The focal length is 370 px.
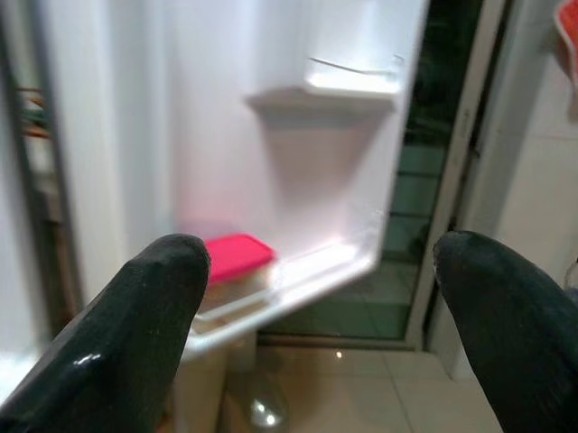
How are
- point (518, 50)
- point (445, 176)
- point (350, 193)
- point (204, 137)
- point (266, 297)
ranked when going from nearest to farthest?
point (204, 137)
point (266, 297)
point (350, 193)
point (518, 50)
point (445, 176)

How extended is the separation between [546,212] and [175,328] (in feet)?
3.44

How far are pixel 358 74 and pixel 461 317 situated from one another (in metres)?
0.37

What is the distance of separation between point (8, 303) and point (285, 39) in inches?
13.49

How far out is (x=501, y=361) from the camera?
0.07 metres

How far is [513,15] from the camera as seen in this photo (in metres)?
0.85

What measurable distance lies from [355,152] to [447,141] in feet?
2.32

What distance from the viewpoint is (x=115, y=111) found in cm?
26.9

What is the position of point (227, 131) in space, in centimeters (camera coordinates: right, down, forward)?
(-6.0, -7.9, 33.8)

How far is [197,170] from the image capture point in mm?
336

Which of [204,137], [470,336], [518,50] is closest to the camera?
[470,336]

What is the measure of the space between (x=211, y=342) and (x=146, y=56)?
0.24 metres

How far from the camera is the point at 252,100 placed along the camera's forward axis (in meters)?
0.34

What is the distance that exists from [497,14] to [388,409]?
3.360 ft

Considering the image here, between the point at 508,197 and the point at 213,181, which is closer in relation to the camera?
the point at 213,181

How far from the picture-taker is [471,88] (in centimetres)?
92.7

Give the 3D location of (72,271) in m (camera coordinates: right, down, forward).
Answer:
(-0.197, 0.049, 0.327)

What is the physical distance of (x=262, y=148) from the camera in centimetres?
36.7

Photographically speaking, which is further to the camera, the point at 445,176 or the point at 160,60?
the point at 445,176

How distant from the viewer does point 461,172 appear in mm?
1014

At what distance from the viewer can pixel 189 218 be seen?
0.35m

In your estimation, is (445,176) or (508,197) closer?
(508,197)

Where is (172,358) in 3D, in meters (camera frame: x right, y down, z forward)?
(-0.026, 0.031, 0.079)
